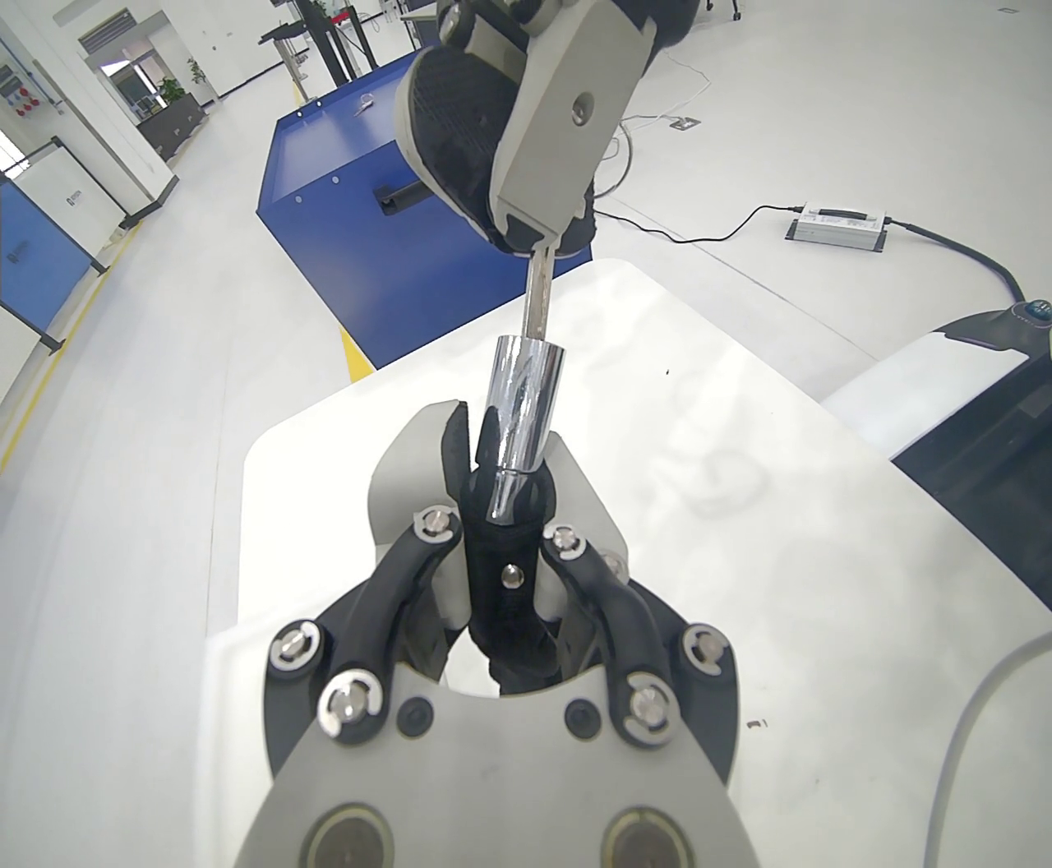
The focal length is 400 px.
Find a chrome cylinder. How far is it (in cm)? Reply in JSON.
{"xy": [528, 366], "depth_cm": 10.6}
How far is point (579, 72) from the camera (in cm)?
8.0
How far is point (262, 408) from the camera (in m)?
1.64
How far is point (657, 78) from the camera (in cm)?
247.5
